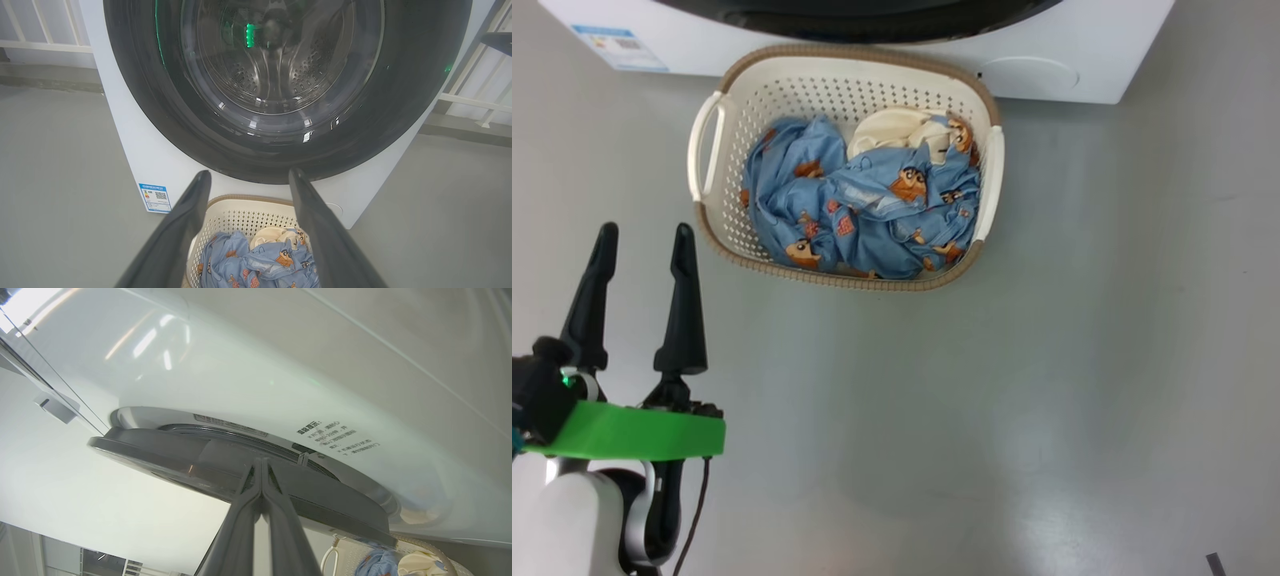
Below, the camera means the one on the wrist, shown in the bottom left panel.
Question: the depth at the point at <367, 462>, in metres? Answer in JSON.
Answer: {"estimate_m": 0.153}

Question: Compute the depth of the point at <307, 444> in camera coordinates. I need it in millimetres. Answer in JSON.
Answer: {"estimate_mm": 156}

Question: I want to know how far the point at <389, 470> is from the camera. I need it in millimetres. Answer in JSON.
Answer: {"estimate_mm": 156}

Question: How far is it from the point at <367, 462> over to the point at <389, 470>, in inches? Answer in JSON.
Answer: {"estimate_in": 0.8}

